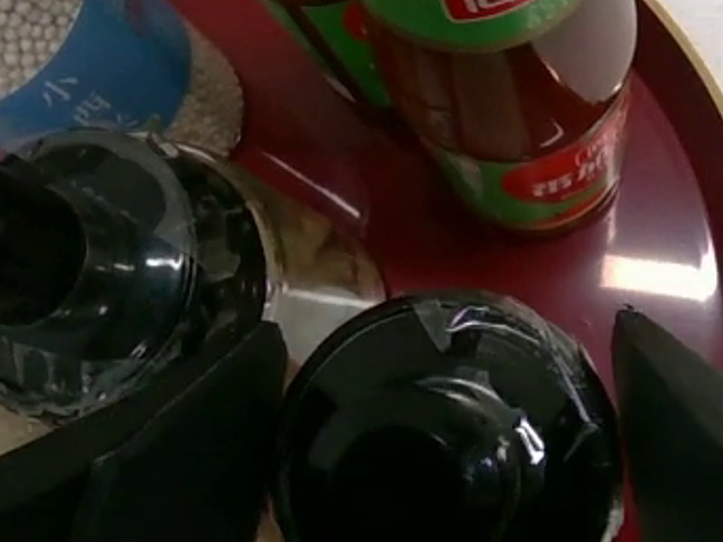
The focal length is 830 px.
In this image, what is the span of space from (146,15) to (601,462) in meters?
0.16

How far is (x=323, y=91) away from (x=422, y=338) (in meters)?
0.16

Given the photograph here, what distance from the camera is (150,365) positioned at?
0.15 m

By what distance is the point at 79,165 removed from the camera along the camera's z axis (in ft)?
0.50

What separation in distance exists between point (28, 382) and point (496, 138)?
0.10 metres

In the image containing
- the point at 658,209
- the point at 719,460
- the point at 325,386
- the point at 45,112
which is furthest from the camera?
the point at 658,209

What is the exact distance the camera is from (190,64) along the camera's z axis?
0.24m

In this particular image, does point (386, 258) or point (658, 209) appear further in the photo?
point (386, 258)

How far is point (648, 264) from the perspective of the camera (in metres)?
0.23

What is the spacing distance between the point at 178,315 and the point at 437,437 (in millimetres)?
61

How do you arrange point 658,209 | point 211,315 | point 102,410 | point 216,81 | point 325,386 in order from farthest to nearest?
point 216,81, point 658,209, point 211,315, point 325,386, point 102,410

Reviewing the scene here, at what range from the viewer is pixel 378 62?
0.479 feet

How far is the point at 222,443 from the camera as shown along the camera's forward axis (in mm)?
121

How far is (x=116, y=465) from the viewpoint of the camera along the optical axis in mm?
89

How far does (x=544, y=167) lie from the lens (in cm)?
17.0

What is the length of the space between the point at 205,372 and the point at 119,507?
32mm

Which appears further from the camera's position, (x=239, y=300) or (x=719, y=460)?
(x=239, y=300)

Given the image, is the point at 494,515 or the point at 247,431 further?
the point at 247,431

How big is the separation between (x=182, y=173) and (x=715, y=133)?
14.5 cm

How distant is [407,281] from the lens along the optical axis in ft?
0.83

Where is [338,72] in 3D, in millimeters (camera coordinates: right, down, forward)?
(-6, -53, 222)

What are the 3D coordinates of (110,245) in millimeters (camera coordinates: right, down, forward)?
(-41, -4, 145)

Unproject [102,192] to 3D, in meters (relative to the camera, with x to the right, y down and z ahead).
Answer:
(-0.045, -0.014, 0.152)
